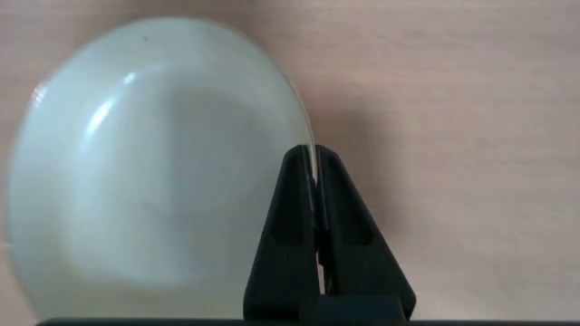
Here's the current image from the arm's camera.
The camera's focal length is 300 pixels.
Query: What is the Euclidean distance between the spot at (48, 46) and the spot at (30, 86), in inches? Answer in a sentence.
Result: The spot at (30, 86) lies at a distance from the spot at (48, 46) of about 1.1 inches.
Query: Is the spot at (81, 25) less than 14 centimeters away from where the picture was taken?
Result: no
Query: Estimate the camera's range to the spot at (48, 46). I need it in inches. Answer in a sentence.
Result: Looking through the camera, the spot at (48, 46) is about 7.3 inches away.
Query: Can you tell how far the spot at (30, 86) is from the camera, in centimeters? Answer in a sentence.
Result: The spot at (30, 86) sits 18.7 centimeters from the camera.
